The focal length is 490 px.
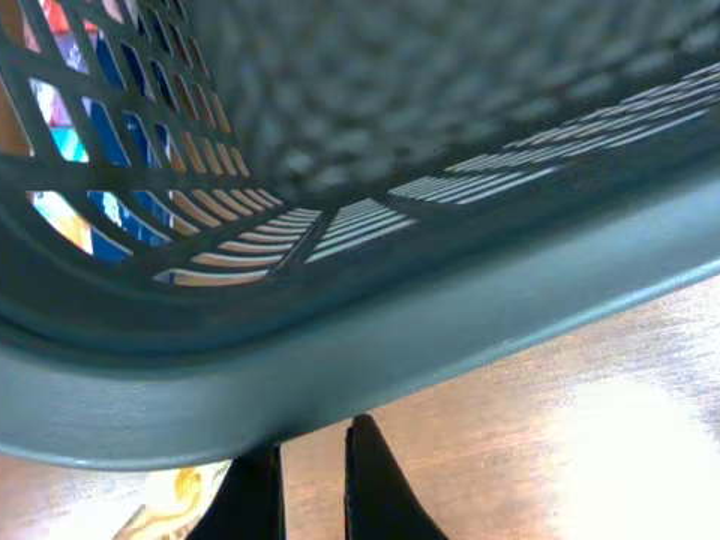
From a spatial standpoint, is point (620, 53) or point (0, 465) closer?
point (620, 53)

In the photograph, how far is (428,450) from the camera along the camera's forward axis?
36.0 centimetres

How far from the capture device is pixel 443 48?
0.31 m

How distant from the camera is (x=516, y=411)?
1.169 ft

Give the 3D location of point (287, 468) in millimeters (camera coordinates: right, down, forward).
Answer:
(-55, 149, 362)

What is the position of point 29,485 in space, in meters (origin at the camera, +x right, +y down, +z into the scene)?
(-0.258, 0.168, 0.365)

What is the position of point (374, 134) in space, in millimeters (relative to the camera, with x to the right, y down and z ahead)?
(9, -87, 315)

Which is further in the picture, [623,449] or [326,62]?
[623,449]

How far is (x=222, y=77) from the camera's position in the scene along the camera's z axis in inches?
12.23

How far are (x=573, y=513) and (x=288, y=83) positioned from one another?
36.6 centimetres

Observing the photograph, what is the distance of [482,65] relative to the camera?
0.31m

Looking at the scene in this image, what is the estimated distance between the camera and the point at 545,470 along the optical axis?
1.181 feet

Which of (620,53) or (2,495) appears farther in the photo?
(2,495)

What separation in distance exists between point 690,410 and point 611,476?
73 mm

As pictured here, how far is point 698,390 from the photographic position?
13.93 inches

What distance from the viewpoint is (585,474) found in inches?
14.18

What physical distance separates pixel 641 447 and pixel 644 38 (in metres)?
0.28

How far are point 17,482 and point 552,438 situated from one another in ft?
1.34

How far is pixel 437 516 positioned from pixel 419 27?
0.34m

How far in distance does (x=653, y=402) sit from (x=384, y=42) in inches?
12.25

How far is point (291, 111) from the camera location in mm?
314
